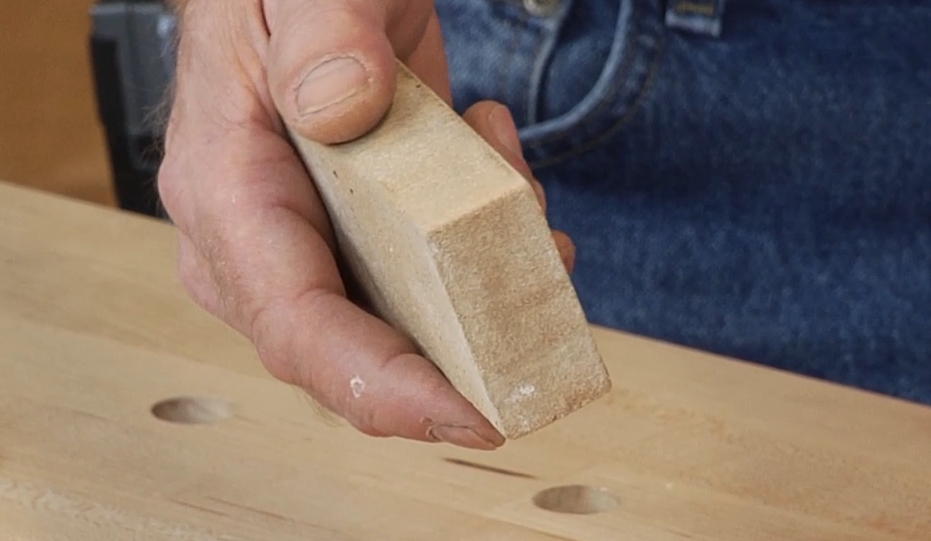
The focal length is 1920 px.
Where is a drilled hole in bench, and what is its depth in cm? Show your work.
Location: (575, 499)
Endpoints: (534, 498), (616, 500)
Size in pixels = √((616 - 534)² + (500 - 498)²) = 82 px
Actual size ≈ 1.9 cm
Distance = focal length × actual size / size in pixels = 1920 × 1.9 / 82 = 44.5 cm
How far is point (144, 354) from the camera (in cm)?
50.0
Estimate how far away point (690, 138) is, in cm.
58.1
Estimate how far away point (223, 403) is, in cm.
47.6
